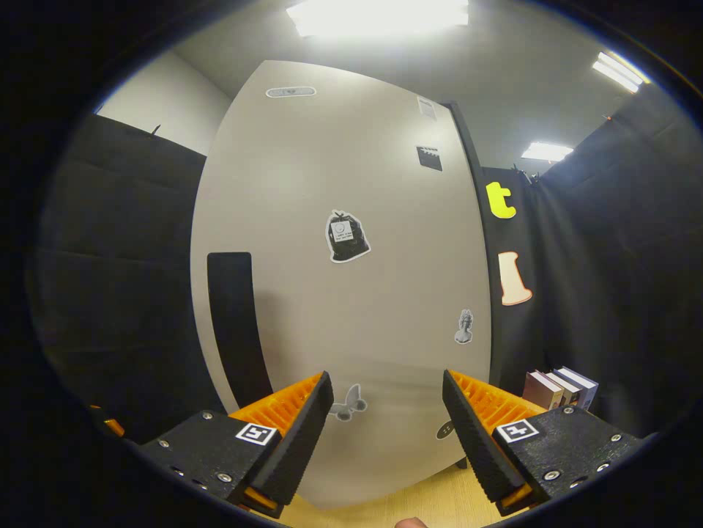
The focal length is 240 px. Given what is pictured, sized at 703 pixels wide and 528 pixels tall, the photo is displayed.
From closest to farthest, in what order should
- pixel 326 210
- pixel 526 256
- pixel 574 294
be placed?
pixel 326 210
pixel 574 294
pixel 526 256

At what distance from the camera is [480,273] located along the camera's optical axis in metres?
0.29

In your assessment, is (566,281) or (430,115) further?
(566,281)

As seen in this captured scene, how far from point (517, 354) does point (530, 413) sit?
100.2 cm

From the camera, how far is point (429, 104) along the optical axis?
0.30 m

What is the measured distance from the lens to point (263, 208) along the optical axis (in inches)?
7.18

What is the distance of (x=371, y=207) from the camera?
0.743 ft

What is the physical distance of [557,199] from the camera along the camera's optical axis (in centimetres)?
76.7

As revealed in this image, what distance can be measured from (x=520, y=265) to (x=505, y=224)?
243mm

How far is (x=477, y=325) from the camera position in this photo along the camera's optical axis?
0.911 ft

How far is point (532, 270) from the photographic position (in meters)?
0.85

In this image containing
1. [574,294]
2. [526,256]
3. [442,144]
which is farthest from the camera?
[526,256]

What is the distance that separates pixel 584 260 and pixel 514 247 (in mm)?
365

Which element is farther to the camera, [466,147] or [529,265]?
[529,265]

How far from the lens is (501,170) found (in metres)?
1.06

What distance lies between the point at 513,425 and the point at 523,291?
1.05 m

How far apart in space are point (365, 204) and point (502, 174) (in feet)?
4.24

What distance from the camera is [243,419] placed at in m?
0.08

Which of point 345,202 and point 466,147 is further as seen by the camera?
point 466,147

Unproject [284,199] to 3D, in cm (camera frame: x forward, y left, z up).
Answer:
(19.0, 5.9, 6.3)

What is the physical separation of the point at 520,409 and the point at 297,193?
9.06 inches

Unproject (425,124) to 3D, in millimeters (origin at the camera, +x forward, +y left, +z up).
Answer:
(280, -100, 240)

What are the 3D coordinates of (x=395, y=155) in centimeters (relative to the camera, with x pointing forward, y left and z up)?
(24.6, -4.7, 14.5)
